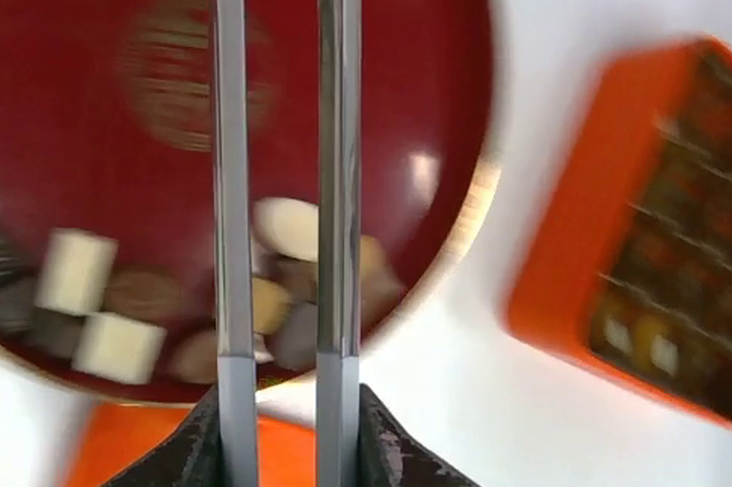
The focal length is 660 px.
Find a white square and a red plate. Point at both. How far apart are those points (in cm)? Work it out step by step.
White square: at (118, 350), depth ~ 28.6 cm
Red plate: at (20, 55), depth ~ 26.5 cm
Gap in the image plane ~ 12.7 cm
Depth gap = 28.6 - 26.5 = 2.1 cm
Distance = sqrt(gap in the image plane**2 + depth gap**2) = sqrt(12.7**2 + 2.1**2) = 12.9 cm
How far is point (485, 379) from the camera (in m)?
0.391
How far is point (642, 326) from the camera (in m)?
0.375
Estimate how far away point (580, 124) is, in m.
0.382
